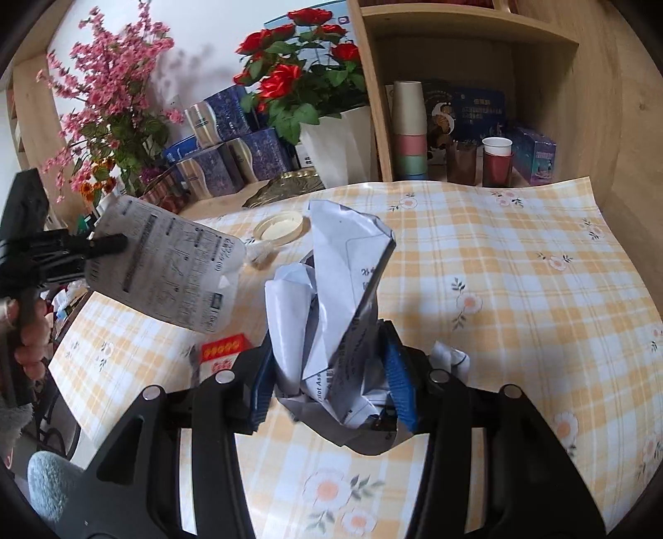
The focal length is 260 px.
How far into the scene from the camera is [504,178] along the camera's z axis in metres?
0.416

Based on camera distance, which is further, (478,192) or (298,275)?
(478,192)

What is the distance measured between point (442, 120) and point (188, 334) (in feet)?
2.233

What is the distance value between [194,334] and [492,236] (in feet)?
1.437

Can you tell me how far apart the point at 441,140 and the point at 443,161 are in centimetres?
5.7

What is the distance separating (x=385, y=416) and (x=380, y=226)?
77 mm

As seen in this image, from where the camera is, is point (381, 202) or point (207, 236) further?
point (381, 202)

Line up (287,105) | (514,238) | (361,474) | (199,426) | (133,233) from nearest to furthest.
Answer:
(199,426), (361,474), (133,233), (514,238), (287,105)

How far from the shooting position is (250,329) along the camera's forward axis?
0.290 meters

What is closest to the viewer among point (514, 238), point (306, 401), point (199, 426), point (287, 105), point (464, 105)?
point (199, 426)

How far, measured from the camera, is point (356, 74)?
13.99 inches

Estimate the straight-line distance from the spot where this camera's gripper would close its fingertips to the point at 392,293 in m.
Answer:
0.173

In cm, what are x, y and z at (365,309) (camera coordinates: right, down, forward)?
(1.2, 1.6, 8.8)

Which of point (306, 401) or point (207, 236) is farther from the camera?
point (207, 236)

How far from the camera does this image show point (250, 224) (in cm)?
49.5

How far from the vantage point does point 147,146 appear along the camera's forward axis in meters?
0.830

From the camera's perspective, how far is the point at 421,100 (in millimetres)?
378

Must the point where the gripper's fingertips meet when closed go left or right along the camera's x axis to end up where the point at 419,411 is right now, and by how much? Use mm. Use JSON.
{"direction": "right", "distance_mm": 25}

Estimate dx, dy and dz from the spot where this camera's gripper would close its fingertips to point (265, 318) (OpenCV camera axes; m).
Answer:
(-0.082, 0.028, 0.170)

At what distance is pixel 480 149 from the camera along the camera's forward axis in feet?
1.460

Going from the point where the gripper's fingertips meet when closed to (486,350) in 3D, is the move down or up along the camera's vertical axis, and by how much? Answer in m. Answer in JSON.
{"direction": "down", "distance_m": 0.045}

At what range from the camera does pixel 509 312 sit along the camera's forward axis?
225 mm

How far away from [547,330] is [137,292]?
417 millimetres

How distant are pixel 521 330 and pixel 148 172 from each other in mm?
1267

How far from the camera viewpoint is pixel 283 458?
0.563 feet

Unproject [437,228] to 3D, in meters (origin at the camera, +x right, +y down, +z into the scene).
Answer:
(0.156, -0.055, 0.354)

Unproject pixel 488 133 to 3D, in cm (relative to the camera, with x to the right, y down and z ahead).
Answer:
(43.5, -36.6, 54.1)
